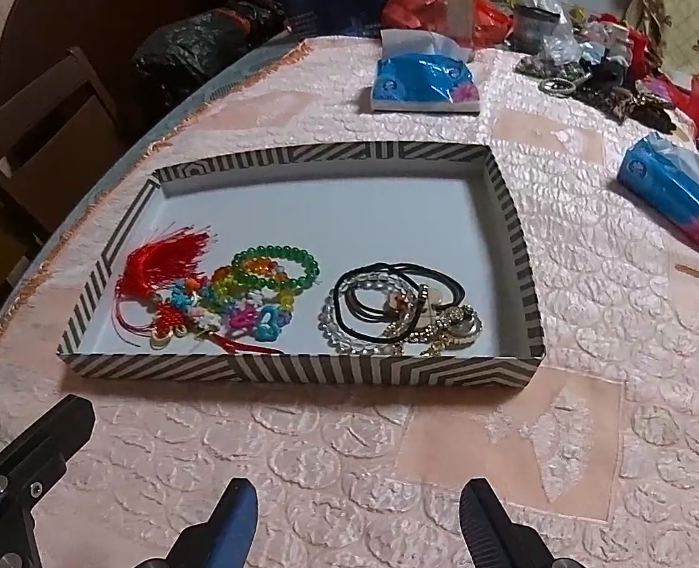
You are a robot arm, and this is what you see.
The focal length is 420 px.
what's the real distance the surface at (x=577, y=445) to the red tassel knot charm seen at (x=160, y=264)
about 34.7 centimetres
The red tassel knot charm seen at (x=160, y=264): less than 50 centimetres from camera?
yes
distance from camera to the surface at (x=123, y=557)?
about 18.4 centimetres
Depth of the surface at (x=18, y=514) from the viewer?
about 7.1 centimetres
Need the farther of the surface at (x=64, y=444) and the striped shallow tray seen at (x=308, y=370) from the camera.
the striped shallow tray seen at (x=308, y=370)
